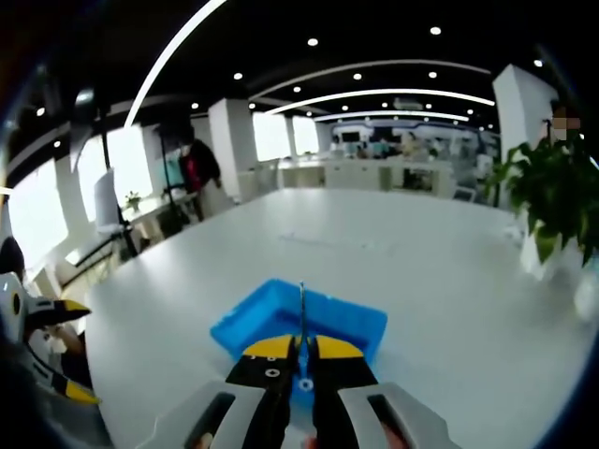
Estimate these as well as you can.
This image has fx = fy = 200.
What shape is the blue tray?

Roughly rectangular.

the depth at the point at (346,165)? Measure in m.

2.28

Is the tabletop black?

No, it's white.

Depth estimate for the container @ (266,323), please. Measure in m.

0.26

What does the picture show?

A gripper with black and yellow jaws reaches over a blue tray on a white table in a bright, open office.

